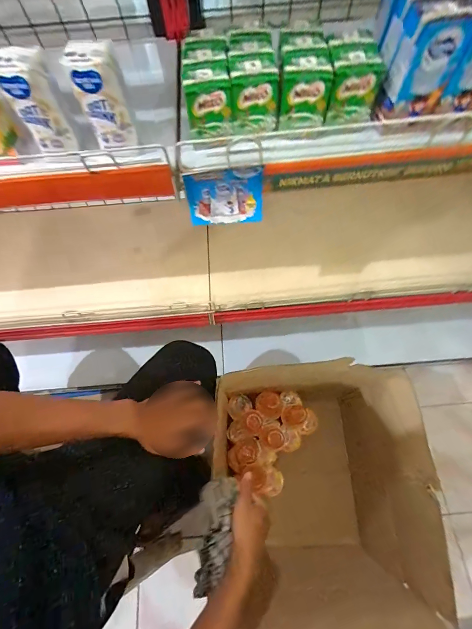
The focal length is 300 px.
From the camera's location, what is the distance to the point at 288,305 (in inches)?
26.59

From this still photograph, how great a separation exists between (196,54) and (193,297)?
1.462ft

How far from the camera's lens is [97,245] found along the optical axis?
780 mm

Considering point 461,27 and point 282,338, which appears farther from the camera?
point 282,338

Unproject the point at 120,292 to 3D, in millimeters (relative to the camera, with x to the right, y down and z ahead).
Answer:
(-273, -53, 700)

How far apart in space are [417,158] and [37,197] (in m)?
0.483

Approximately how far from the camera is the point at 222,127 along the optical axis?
0.356 meters

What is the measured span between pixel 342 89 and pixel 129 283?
0.558 m

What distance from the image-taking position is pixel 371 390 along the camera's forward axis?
2.185ft

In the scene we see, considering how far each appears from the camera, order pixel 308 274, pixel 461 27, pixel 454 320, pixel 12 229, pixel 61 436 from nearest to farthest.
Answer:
pixel 461 27
pixel 61 436
pixel 308 274
pixel 12 229
pixel 454 320

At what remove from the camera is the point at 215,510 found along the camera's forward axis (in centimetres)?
48.4

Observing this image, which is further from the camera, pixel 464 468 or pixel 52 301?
pixel 464 468

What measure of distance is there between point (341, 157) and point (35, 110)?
34.5 cm

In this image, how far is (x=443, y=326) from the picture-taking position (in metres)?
0.933

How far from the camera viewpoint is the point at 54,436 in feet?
1.217

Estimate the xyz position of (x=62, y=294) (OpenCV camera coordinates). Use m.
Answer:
(-0.409, -0.046, 0.698)

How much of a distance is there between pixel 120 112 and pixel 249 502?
597mm

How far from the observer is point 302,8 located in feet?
1.619

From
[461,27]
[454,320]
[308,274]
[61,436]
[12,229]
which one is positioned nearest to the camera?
[461,27]

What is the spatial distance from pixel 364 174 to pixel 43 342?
102.1 cm

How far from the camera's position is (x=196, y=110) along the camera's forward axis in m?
0.336

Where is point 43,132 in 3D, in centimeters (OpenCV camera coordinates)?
(-21.8, -20.6, 33.4)
